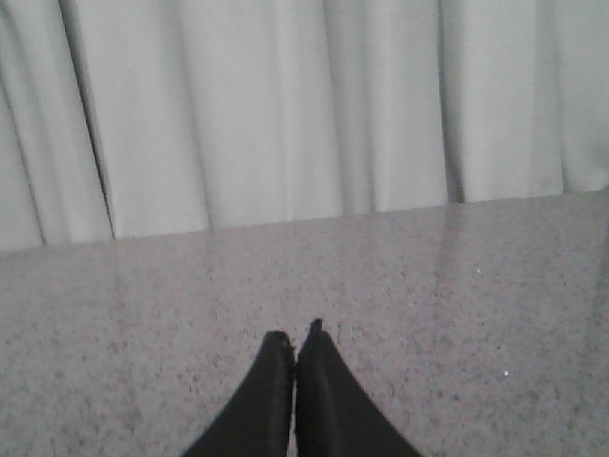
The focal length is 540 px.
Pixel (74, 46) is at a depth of five hundred forty-four millimetres.
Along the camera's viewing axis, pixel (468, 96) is six hundred forty-eight millimetres out.
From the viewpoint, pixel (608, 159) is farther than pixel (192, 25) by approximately one hundred forty-five millimetres.
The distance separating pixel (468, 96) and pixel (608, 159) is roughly two hundred thirty-six millimetres.
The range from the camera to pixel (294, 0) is five hundred fifty-one millimetres.
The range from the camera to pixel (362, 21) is five hundred ninety-eight millimetres.
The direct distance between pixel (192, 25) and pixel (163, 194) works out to one hundred eighty-seven millimetres.
